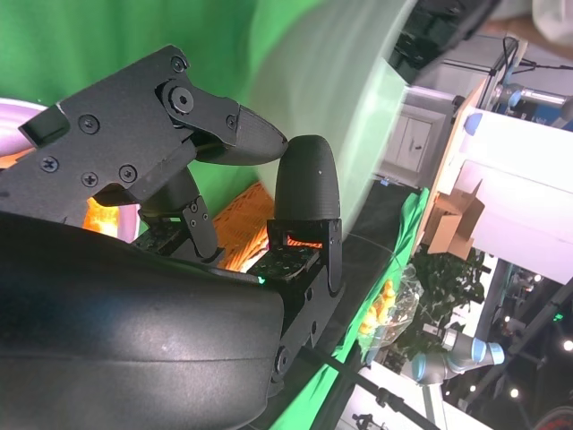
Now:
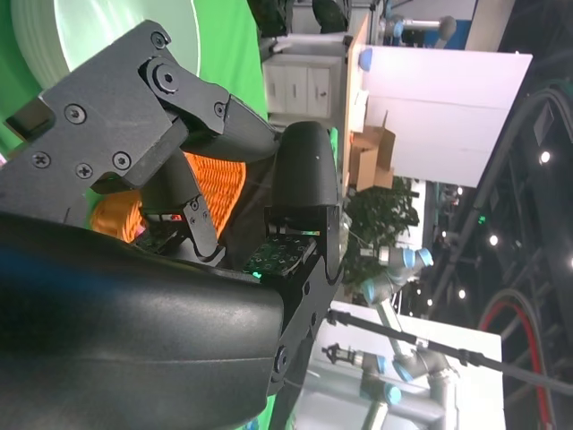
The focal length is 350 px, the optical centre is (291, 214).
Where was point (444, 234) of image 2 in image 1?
[507, 319]
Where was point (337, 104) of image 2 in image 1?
[431, 161]
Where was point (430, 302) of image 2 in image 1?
[473, 388]
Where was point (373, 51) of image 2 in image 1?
[483, 116]
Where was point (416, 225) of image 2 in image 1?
[480, 302]
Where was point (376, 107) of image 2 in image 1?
[471, 172]
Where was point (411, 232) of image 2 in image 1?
[472, 308]
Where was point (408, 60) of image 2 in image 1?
[518, 132]
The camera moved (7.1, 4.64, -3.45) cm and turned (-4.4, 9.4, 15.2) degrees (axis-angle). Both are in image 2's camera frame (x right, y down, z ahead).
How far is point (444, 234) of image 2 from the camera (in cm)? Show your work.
In image 1: (507, 319)
Lens distortion: small
Corrected for the turn = (507, 319) rotated by (4.4, -9.4, -15.2) degrees = (447, 236)
Parallax in x = 447 - 444 = 3 px, too small to triangulate
Estimated depth ≈ 542.6 cm
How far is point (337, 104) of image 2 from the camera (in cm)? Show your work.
In image 1: (431, 161)
Lens distortion: small
Corrected for the turn = (431, 161) rotated by (4.4, -9.4, -15.2) degrees = (349, 110)
Parallax in x = 349 - 337 = 12 px
Pixels from centre = 349 - 291 = 58 px
Depth = (focal length · move right - pixels from centre · move ahead) / parallax = (350 · 7.1 - 58 · (-3.45)) / 12 = (2485 - (-200.1)) / 12 = 2685.1 / 12 = 223.8 cm
